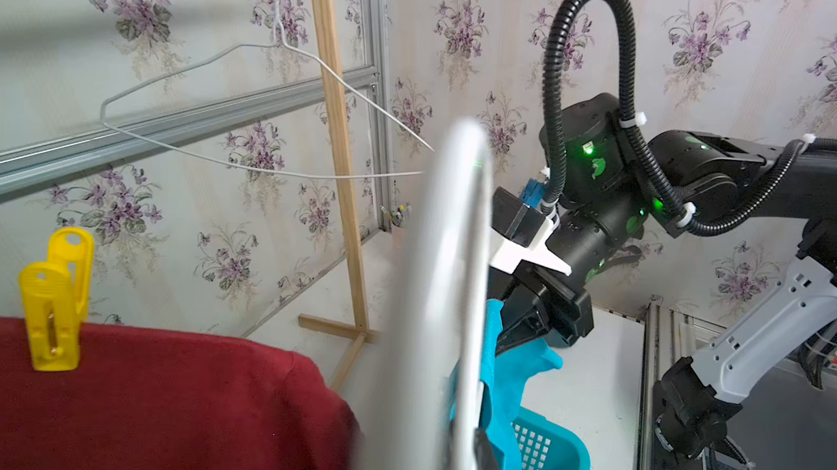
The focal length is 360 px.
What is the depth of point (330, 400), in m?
0.239
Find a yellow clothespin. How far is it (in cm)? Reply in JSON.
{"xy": [53, 289], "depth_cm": 13.2}
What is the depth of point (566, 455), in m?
0.466
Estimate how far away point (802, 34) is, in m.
0.543
